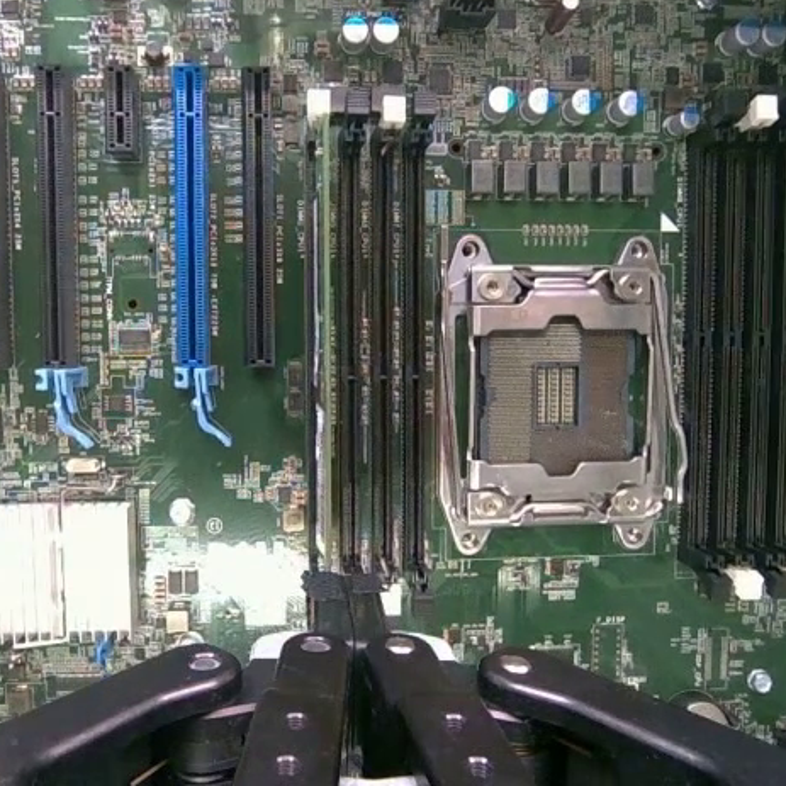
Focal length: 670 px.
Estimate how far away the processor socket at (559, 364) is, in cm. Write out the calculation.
True size ≈ 8.4 cm
Edge pixels: (556, 268), (564, 524)
Size in pixels = √((564 − 556)² + (524 − 268)²) = 256 px
Depth = focal length × true size / size in pixels = 670 × 8.4 / 256 = 22.0 cm
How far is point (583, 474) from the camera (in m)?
0.218
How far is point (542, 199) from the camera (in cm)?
21.7
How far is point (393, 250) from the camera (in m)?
0.214
